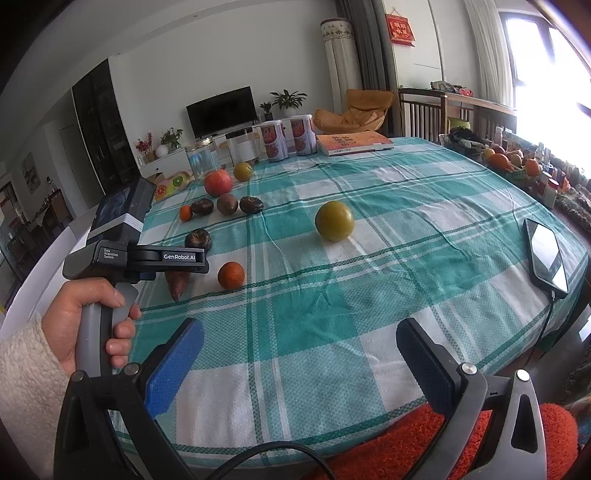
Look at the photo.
Judging from the image, how far is the surface at 267,319 from the surface at 454,276 (cm)? Round it. Answer: 21
how far away is the surface at 412,402 from the camera in this shot
Report lengths in cm. Round it. Answer: 13
I need the actual distance from the surface at 487,313 to the surface at 412,402, not the on-screen one. Report lengths in cm. Round it. Answer: 12
Can you tell how far the surface at 300,375 is from the camera (cm)? Round it. Answer: 17
Depth of the surface at 454,276 from the viewer (cm)? Round it. Answer: 21
What's the camera depth reading for the surface at 267,319 (cm)? Round it. Answer: 22
depth check: the surface at 487,313 vs the surface at 220,94, which is farther Answer: surface at 220,94
